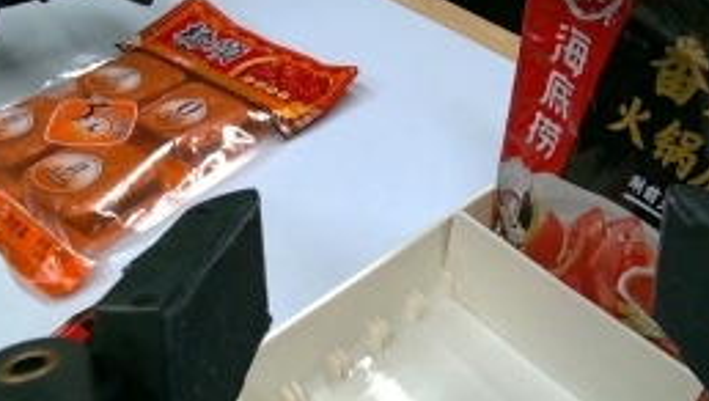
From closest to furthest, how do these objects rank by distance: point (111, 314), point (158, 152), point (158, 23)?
point (111, 314)
point (158, 152)
point (158, 23)

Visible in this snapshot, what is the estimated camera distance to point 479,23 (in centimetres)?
58.1

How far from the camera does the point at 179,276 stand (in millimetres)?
73

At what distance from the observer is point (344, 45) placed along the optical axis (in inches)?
20.47

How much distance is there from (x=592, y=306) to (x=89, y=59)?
1.416 ft

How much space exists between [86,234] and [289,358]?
153 mm

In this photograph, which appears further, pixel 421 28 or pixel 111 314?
pixel 421 28

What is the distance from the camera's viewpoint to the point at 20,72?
1.564 ft

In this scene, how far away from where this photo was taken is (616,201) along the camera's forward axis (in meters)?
0.22

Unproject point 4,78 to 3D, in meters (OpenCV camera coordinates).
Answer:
(-0.261, -0.092, 0.470)

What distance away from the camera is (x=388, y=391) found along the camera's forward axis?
275 mm

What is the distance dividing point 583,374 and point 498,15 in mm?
1672

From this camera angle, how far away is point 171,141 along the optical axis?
1.271 ft

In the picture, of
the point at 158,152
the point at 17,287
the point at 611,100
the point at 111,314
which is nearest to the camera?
the point at 111,314

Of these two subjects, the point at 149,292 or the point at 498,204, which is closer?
the point at 149,292

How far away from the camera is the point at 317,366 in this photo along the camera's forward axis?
0.877 feet

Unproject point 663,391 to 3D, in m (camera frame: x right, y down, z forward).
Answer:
(0.122, 0.076, 0.226)

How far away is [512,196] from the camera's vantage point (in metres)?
0.28

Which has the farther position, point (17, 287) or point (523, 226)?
point (17, 287)

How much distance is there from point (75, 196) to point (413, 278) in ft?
0.64

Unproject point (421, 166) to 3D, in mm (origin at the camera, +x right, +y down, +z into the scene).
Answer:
(46, -23, 399)

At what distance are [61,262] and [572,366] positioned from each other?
10.27 inches

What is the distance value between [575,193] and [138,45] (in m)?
0.38
